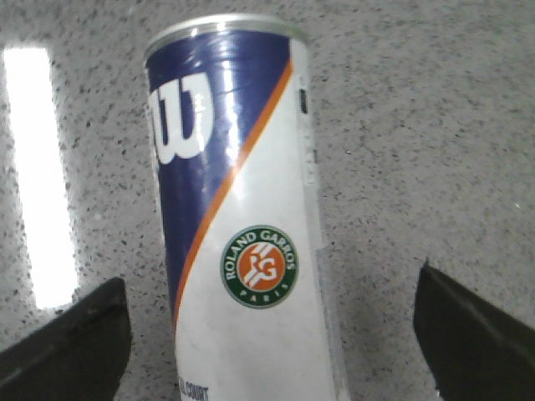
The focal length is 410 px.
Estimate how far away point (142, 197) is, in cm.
21.0
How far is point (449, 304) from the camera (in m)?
0.10
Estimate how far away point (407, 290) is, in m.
0.25
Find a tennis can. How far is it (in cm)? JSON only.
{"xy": [257, 334], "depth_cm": 14.9}
